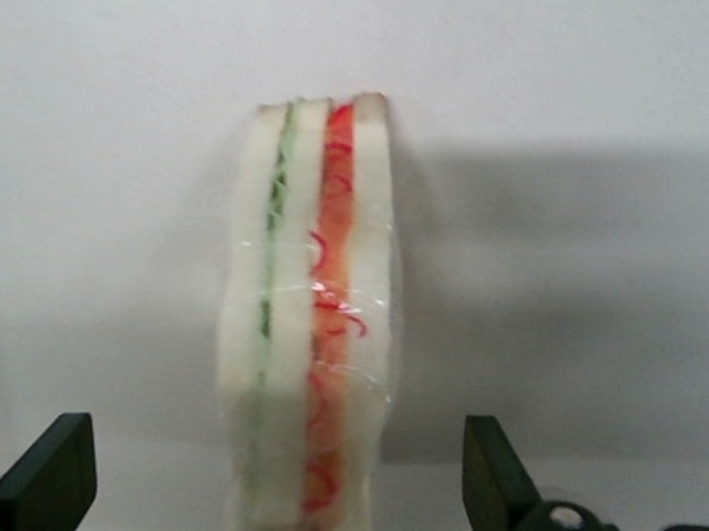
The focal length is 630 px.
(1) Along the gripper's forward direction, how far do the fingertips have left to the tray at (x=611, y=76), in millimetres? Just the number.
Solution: 65
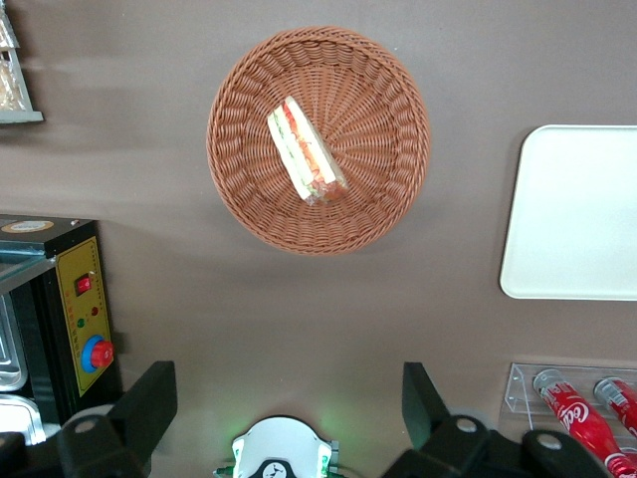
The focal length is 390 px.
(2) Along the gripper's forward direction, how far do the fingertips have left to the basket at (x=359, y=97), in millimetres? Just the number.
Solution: 395
